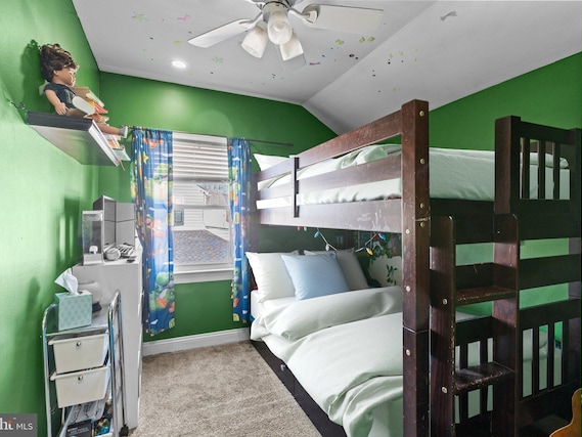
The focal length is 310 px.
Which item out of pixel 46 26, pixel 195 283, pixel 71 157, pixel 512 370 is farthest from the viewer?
pixel 195 283

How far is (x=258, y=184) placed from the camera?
3.14 m

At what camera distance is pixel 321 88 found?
3.18 meters

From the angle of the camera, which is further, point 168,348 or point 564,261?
point 168,348

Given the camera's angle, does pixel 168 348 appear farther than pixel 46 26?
Yes

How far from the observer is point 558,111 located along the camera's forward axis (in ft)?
6.44

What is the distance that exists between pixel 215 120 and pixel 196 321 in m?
2.03

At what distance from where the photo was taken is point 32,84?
134 cm

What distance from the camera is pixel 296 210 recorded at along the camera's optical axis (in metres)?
2.14

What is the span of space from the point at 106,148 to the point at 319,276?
1.85 meters

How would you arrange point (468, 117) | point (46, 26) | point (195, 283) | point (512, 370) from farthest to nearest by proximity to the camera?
point (195, 283) → point (468, 117) → point (46, 26) → point (512, 370)

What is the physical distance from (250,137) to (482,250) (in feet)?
7.79

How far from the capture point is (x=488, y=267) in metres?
1.28

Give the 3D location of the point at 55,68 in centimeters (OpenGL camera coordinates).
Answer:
(-105, 67, -140)

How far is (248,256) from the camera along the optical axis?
312 cm

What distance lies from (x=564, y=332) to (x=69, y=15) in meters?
3.20

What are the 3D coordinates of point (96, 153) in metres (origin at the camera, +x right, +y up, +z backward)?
(-1.10, 0.37, -1.78)

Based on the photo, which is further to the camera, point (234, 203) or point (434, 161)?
point (234, 203)

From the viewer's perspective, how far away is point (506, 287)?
1225mm

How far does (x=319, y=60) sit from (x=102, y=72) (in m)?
1.92

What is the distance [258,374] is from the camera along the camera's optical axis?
2522 millimetres

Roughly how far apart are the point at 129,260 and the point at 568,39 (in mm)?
2934

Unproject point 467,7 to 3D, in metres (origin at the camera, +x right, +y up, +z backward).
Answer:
(1.05, 1.25, -1.84)
